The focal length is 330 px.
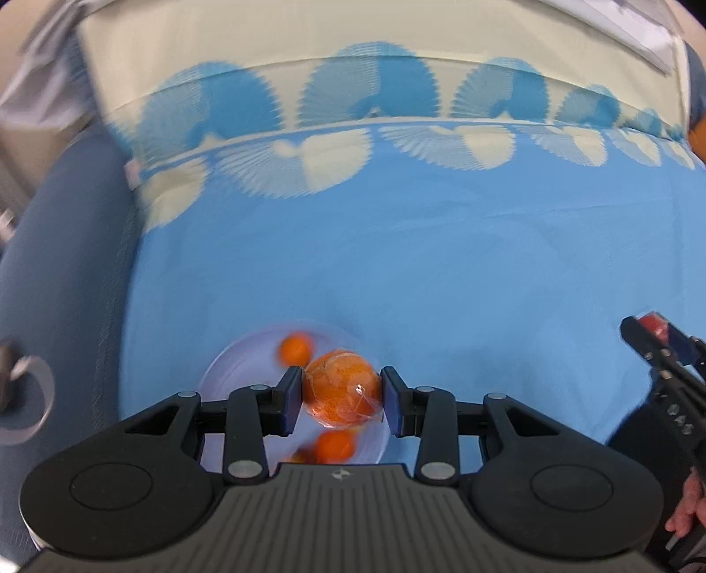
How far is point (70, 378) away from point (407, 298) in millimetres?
397

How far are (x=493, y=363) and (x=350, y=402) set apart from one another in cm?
26.1

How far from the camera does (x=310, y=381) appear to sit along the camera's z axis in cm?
13.6

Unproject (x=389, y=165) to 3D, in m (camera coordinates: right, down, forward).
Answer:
(0.076, -0.211, 0.508)

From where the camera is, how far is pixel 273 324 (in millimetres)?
374

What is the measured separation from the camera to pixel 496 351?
33.6cm

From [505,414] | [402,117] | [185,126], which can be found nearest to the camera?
[505,414]

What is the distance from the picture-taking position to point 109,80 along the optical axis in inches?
14.18

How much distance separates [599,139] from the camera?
1.799 ft

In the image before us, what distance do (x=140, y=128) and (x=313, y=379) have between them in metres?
0.55

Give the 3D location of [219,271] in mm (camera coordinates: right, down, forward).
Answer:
(-167, -31, 420)

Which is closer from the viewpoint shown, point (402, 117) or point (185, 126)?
point (185, 126)

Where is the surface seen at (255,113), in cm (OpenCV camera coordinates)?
(-15.2, -31.1, 48.9)

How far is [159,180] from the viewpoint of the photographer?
0.50 m

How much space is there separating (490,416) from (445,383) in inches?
9.94

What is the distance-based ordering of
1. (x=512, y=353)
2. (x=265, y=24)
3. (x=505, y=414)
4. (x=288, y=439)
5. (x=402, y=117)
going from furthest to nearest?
(x=402, y=117) > (x=265, y=24) > (x=512, y=353) > (x=288, y=439) > (x=505, y=414)

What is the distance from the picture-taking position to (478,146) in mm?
530

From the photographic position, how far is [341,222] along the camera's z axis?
45.1 centimetres

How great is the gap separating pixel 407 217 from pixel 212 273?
0.919 feet

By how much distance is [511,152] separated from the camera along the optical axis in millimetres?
521

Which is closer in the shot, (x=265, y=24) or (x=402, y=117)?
(x=265, y=24)

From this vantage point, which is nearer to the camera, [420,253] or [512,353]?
[512,353]

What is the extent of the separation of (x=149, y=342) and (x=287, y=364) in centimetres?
18.9
